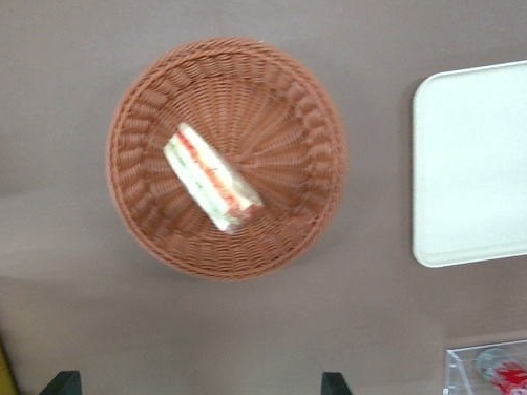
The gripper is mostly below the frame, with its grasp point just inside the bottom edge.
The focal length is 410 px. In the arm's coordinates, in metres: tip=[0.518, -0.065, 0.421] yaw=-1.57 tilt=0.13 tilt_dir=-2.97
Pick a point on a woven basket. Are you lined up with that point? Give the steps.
Woven basket: pixel (245, 95)
Going straight down, the gripper lands at: (215, 216)
Offset right in the image ≈ 0.038 m
Offset up in the image ≈ 0.134 m
Image right, in the arm's axes = (cos(yaw), sin(yaw)) = (cos(-1.57), sin(-1.57)) = (0.001, -1.000)
Image up, in the arm's axes = (-sin(yaw), cos(yaw)) = (1.000, 0.001)
Move = offset right × image right + offset up × image up = 0.038 × (0.001, -1.000) + 0.134 × (1.000, 0.001) = (0.134, -0.038) m
Goal = tip + move = (0.518, -0.065) + (0.134, -0.038) = (0.652, -0.103) m
Length of the move = √(0.134² + (-0.038)²) = 0.139 m
Lined up (within 0.02 m)? 0.139 ≥ 0.02, so no
